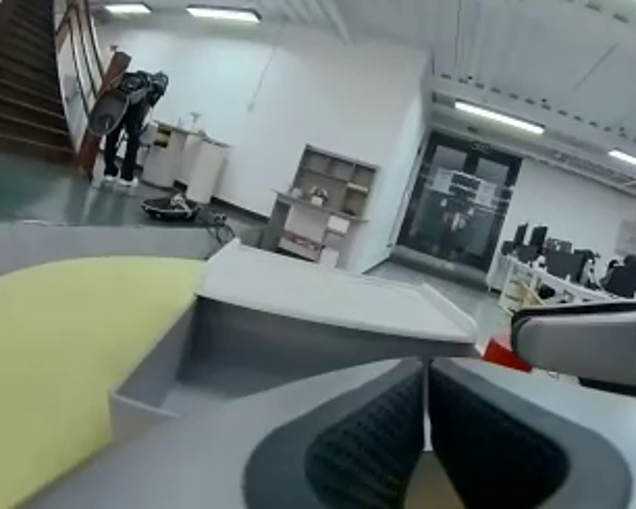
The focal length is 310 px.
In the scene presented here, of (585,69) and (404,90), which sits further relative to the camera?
(404,90)

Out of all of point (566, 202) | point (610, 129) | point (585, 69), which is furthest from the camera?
point (566, 202)

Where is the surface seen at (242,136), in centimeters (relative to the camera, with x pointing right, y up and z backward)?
(-98.7, 142.6, -383.6)

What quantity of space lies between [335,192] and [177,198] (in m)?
1.601

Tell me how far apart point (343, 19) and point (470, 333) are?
3.762 meters

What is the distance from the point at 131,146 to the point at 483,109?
3.945 meters

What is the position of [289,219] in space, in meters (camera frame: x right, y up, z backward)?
(-0.320, 0.391, -3.607)

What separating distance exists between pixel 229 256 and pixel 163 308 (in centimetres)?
10.7

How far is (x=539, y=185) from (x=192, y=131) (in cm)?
503.8

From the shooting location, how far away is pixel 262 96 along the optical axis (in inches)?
146.02

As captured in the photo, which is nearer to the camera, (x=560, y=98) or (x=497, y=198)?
(x=560, y=98)

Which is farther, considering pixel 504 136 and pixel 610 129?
pixel 504 136

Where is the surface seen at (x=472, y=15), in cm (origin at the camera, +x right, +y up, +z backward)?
(128.3, 220.1, -210.7)

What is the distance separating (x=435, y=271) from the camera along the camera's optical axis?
4.757 m

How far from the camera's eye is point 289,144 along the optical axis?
3.620 meters

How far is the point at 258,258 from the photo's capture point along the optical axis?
34.0 centimetres

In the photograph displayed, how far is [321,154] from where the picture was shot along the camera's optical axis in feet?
11.314

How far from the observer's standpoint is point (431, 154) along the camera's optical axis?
180.07 inches

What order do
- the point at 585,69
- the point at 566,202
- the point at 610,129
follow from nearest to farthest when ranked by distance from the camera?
1. the point at 585,69
2. the point at 610,129
3. the point at 566,202

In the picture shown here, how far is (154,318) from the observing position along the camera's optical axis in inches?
12.86

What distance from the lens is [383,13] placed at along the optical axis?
8.890 ft

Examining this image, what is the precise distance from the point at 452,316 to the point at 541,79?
379.2 cm

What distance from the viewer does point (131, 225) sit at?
208.0cm
